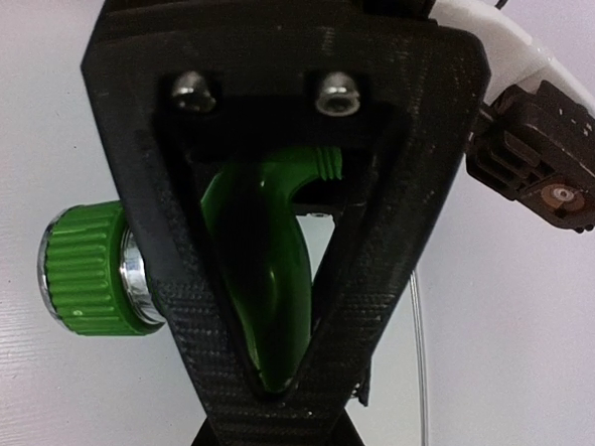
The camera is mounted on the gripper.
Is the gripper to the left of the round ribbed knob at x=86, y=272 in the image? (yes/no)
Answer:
no
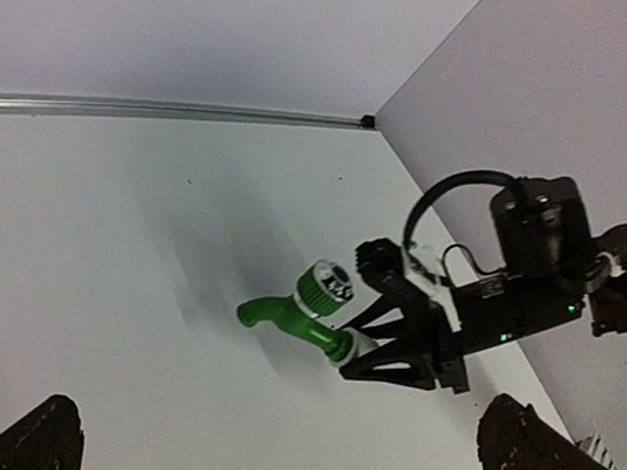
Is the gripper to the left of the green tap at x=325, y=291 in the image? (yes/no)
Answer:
yes
